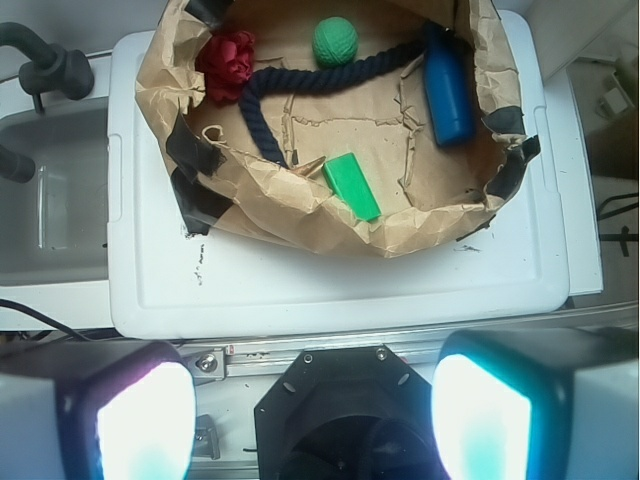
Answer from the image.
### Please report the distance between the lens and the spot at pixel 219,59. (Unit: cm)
roughly 24.6 centimeters

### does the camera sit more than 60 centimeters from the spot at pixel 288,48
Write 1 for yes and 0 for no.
0

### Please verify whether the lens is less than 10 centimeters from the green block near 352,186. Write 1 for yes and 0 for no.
0

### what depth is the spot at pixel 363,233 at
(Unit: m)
roughly 0.178 meters

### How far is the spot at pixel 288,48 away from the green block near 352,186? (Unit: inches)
roughly 5.6 inches

